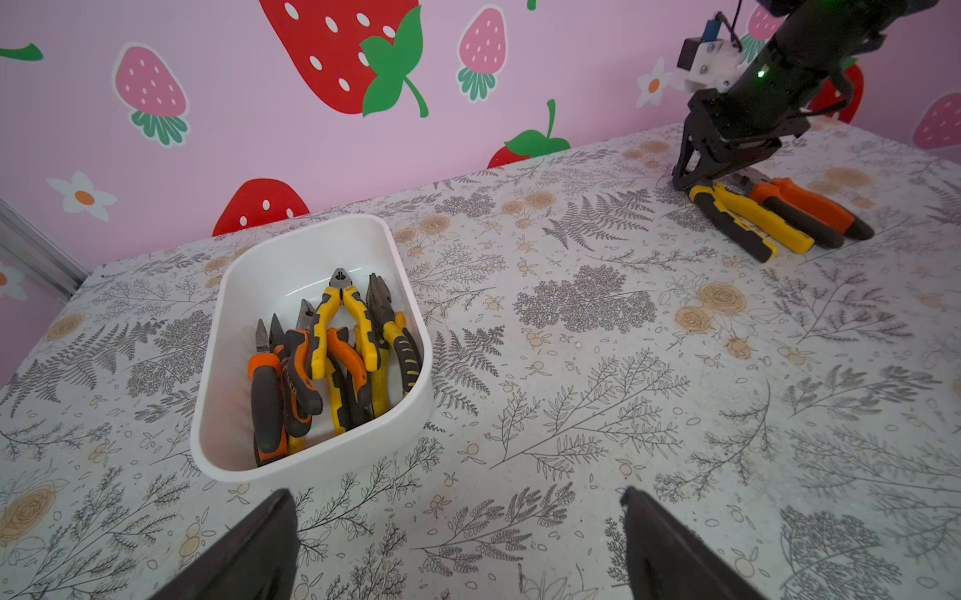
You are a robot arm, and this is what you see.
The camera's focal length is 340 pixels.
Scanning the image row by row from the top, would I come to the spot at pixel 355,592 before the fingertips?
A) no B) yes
A)
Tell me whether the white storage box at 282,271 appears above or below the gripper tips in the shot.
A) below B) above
B)
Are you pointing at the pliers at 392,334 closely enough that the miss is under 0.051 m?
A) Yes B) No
B)
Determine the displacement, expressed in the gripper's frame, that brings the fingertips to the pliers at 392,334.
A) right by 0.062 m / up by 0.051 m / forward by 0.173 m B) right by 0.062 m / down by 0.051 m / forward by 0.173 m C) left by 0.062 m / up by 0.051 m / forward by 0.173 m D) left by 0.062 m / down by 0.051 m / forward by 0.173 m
D)
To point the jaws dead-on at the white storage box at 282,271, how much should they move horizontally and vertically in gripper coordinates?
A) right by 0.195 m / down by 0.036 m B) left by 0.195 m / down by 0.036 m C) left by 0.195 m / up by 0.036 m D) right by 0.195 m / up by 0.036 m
B)
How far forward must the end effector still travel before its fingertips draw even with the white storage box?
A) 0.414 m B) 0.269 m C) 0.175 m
B)
